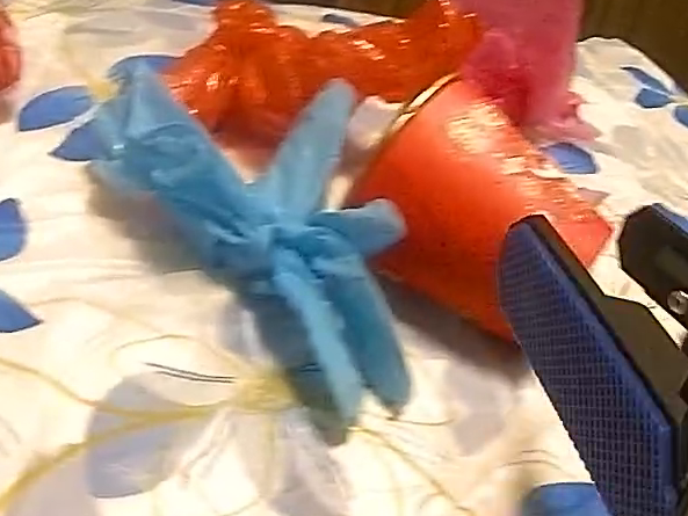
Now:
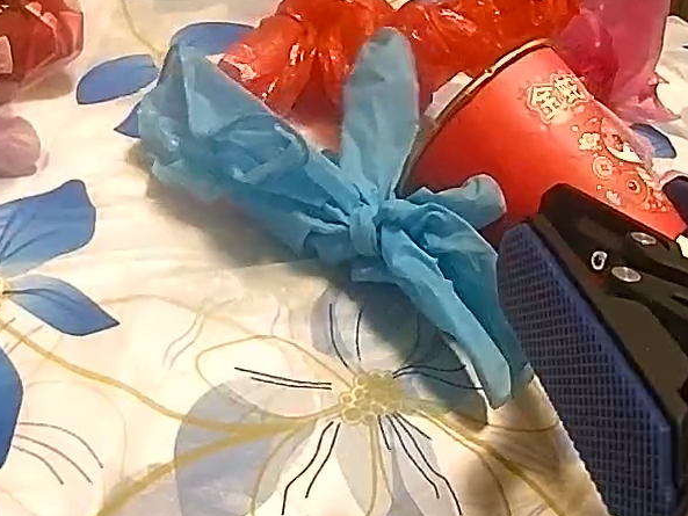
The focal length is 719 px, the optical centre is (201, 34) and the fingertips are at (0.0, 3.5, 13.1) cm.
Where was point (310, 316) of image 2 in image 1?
[217, 319]
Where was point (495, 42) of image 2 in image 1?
[403, 68]
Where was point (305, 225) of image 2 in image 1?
[215, 237]
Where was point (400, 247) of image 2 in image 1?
[288, 265]
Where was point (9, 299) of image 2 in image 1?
out of view
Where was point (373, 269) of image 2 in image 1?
[267, 283]
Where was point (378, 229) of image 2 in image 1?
[273, 246]
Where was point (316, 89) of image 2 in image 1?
[237, 114]
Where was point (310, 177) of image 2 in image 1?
[216, 194]
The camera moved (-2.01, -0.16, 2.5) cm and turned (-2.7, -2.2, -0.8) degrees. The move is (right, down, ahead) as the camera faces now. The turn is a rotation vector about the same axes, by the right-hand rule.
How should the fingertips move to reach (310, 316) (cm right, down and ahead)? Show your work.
Match in image 1: (217, 319)
Lens distortion: too large to triangulate
Estimated depth ~ 20.5 cm
Right of the camera ~ 3.3 cm
Down from the camera ~ 8.6 cm
From the fingertips = (right, down, depth) - fingertips = (3.3, 8.6, 20.5) - (0.0, 3.5, 13.1) = (3.3, 5.1, 7.4) cm
Between the fingers? no
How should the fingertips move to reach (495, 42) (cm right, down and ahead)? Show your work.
Match in image 1: (403, 68)
Lens distortion: too large to triangulate
Estimated depth ~ 26.1 cm
Right of the camera ~ 11.4 cm
Down from the camera ~ 0.3 cm
From the fingertips = (right, down, depth) - fingertips = (11.4, 0.3, 26.1) - (0.0, 3.5, 13.1) = (11.4, -3.2, 13.0) cm
Between the fingers? no
